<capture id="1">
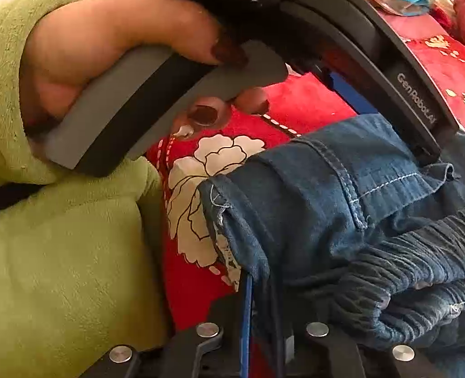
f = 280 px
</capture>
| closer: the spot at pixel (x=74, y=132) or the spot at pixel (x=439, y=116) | the spot at pixel (x=439, y=116) |
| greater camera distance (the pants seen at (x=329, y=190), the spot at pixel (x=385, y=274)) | the pants seen at (x=329, y=190) |
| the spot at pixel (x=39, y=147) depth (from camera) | 116 mm |
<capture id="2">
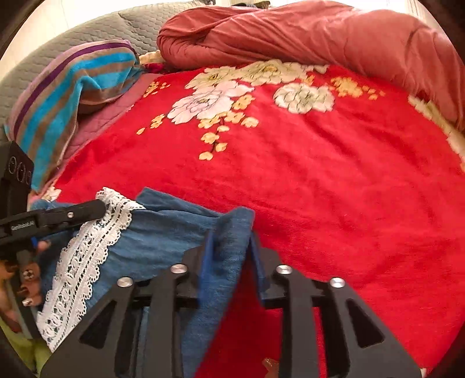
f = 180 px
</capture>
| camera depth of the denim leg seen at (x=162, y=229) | 126 mm |
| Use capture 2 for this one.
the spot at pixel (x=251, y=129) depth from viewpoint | 210 mm |
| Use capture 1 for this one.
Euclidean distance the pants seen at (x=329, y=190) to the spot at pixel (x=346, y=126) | 52 mm |
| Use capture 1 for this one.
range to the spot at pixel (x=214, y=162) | 187 mm |
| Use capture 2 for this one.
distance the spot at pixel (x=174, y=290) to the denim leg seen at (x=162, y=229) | 71 mm |
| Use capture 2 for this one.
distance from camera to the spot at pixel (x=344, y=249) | 103 mm |
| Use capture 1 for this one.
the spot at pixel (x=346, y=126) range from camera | 149 mm |
